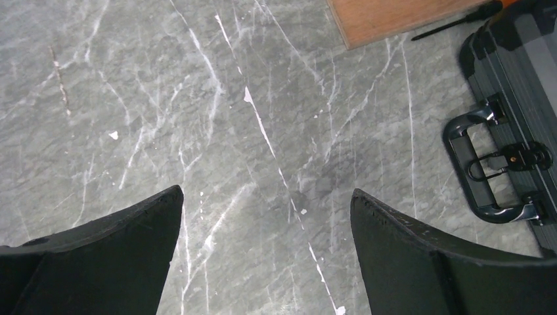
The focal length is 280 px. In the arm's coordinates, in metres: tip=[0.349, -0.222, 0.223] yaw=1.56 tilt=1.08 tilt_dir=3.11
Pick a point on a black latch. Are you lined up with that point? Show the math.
Black latch: pixel (519, 157)
Where the gripper would land if lowered vertically: (267, 205)
Gap right in the picture ≈ 0.283 m
Gap up in the picture ≈ 0.054 m
Picture right, in the arm's axes = (cos(yaw), sin(yaw)) = (cos(1.56), sin(1.56)) = (0.011, 1.000)
Picture up, in the arm's axes = (-sin(yaw), cos(yaw)) = (-1.000, 0.011)
Move = gap right * picture right + gap up * picture up = 0.283 * (0.011, 1.000) + 0.054 * (-1.000, 0.011) = (-0.051, 0.284) m
Goal = tip + move = (0.349, -0.222) + (-0.051, 0.284) = (0.298, 0.062) m
Distance to move = sqrt((-0.051)^2 + 0.284^2) = 0.289 m
Lined up (within 0.02 m)? 0.289 >= 0.02, so no
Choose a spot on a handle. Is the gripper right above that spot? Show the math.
Handle: pixel (490, 212)
Where the gripper would land if lowered vertically: (267, 205)
Gap right in the picture ≈ 0.266 m
Gap up in the picture ≈ -0.008 m
Picture right, in the arm's axes = (cos(yaw), sin(yaw)) = (cos(1.56), sin(1.56)) = (0.011, 1.000)
Picture up, in the arm's axes = (-sin(yaw), cos(yaw)) = (-1.000, 0.011)
Move = gap right * picture right + gap up * picture up = 0.266 * (0.011, 1.000) + (-0.008) * (-1.000, 0.011) = (0.011, 0.266) m
Goal = tip + move = (0.349, -0.222) + (0.011, 0.266) = (0.360, 0.044) m
Distance to move = sqrt(0.011^2 + 0.266^2) = 0.266 m
Lined up (within 0.02 m)? 0.266 >= 0.02, so no
